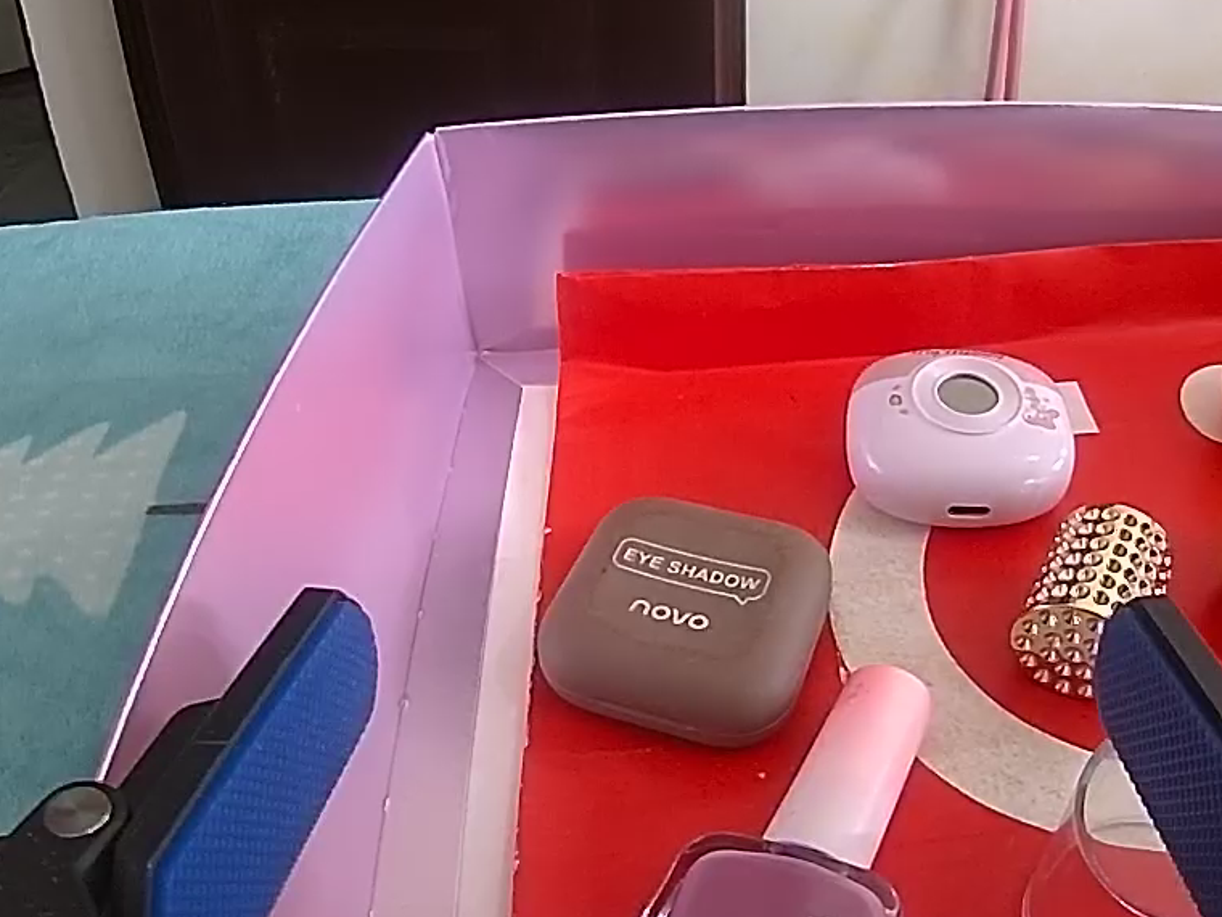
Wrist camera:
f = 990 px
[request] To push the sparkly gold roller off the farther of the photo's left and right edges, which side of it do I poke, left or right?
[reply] right
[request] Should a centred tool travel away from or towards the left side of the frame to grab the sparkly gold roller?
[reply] away from
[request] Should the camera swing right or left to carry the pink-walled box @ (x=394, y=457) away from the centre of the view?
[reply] right
